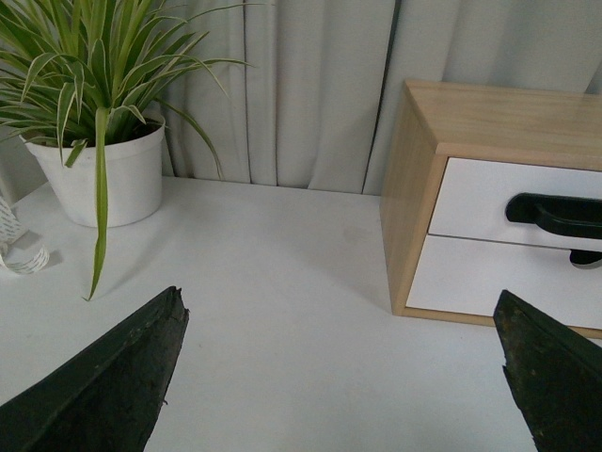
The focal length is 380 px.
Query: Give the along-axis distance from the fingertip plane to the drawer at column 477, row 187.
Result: 23.6 cm
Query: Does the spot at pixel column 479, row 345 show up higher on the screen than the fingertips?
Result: no
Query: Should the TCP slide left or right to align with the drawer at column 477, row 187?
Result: right
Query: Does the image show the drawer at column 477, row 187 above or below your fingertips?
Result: above
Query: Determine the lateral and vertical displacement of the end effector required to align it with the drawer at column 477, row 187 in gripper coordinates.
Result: right 15.1 cm / down 6.9 cm
